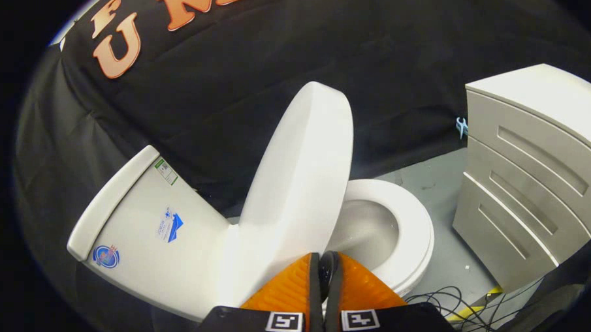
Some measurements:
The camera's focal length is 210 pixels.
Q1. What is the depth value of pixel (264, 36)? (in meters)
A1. I'd estimate 0.733 m.

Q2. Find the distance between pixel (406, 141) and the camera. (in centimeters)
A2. Looks like 101.7 cm.

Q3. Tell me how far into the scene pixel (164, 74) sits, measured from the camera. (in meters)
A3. Depth: 0.775 m.

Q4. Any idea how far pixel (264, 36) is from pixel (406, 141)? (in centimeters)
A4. Close to 93.8 cm.

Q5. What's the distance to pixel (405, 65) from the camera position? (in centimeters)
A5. 80.9 cm from the camera.

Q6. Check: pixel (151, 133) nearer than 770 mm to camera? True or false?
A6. false

